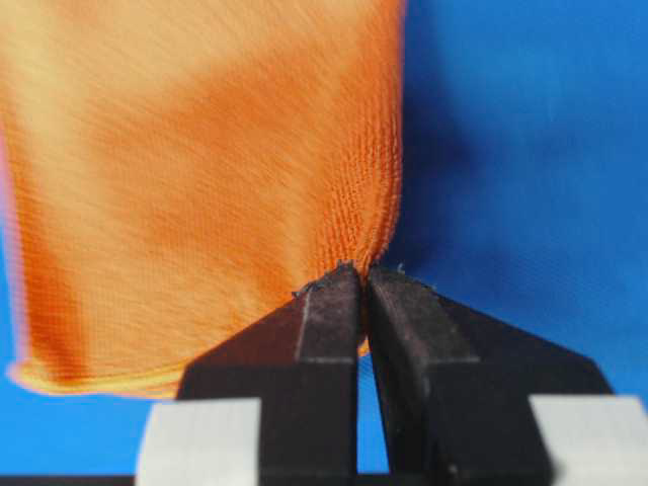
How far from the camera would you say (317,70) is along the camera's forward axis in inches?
7.65

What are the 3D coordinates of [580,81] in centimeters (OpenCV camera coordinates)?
(7.6, -5.0, 19.3)

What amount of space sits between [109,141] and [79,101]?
0.015m

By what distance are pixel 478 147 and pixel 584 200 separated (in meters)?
0.035

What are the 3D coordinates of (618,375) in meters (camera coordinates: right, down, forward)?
(0.087, 0.036, 0.192)

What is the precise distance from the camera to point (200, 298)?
0.196 meters

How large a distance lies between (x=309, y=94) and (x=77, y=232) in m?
0.081

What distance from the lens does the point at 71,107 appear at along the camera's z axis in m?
0.199

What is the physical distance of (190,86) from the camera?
0.646 ft

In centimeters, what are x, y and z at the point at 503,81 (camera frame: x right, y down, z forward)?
(5.5, -5.1, 19.7)

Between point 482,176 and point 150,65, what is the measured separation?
4.14 inches

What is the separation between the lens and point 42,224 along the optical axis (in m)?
0.199

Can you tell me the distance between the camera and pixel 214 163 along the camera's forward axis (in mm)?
197

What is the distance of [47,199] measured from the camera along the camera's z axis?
0.200m

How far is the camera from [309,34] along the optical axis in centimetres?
19.4

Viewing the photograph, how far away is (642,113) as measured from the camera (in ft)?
0.622

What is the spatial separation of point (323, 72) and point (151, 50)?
5.2 centimetres

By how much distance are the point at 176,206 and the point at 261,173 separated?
0.089ft
